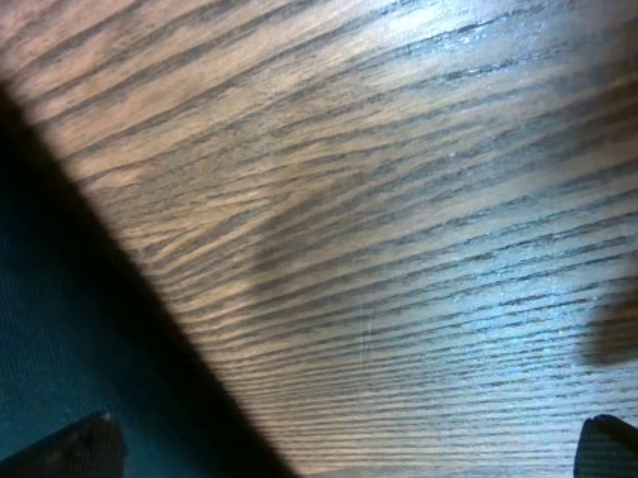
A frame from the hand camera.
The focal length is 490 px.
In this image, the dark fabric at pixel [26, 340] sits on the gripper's left.
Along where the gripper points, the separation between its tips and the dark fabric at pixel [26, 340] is 0.044 meters.
